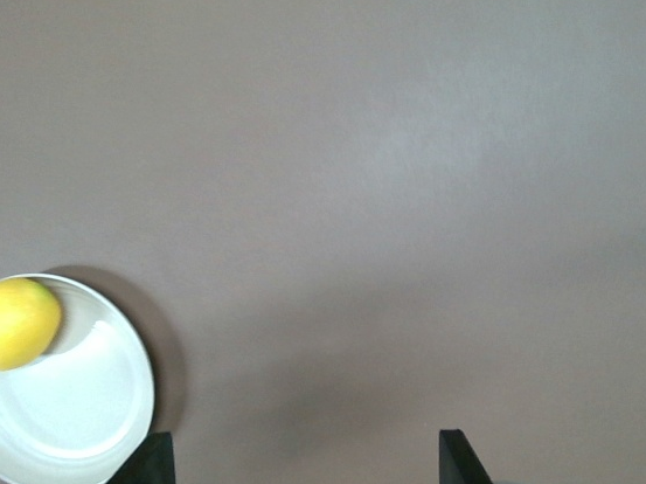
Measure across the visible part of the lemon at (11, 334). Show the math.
True size ≈ 7.4 cm
Edge pixels: (11, 278), (11, 368)
Size in pixels = 368 - 278 = 90 px
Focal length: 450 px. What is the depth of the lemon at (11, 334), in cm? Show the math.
Depth = focal length * true size / size in pixels = 450 * 7.4 / 90 = 37.0 cm
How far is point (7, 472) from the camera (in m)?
0.41
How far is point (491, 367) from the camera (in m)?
0.37
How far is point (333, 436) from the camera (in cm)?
39.4
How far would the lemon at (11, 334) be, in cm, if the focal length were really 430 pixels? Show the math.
Depth = focal length * true size / size in pixels = 430 * 7.4 / 90 = 35.4 cm
